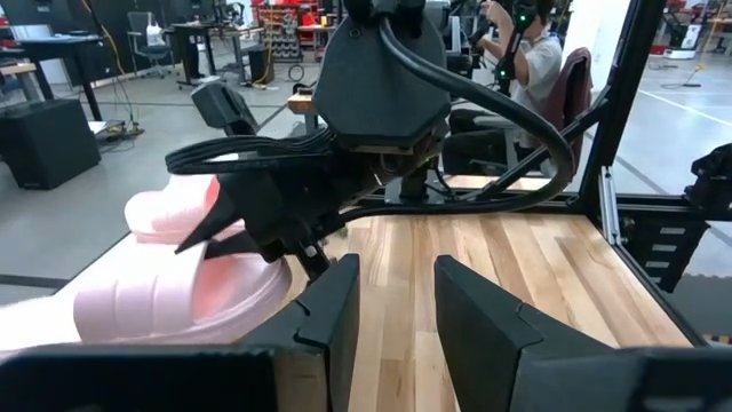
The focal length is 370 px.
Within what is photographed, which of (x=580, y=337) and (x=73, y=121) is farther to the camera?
(x=73, y=121)

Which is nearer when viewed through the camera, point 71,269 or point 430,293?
point 430,293

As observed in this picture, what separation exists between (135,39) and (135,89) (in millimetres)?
681

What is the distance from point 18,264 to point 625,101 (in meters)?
2.775

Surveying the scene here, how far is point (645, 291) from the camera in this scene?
57.2 centimetres

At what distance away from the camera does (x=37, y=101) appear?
295.6 centimetres

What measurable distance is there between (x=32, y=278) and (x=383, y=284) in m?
2.245

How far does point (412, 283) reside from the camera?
1.954ft

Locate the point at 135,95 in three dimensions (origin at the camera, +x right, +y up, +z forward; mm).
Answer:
(-3268, 1598, 5152)

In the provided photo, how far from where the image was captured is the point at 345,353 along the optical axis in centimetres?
7.7

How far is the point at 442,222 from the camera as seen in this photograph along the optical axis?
0.764 metres

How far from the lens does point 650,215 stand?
0.764m

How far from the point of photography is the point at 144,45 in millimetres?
5177

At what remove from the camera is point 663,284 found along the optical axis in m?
0.827

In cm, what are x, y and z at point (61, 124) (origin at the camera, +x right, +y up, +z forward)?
(-242.9, 67.4, 289.6)

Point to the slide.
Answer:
(196, 280)

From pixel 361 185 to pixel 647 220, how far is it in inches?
31.21

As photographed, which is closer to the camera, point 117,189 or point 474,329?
point 474,329
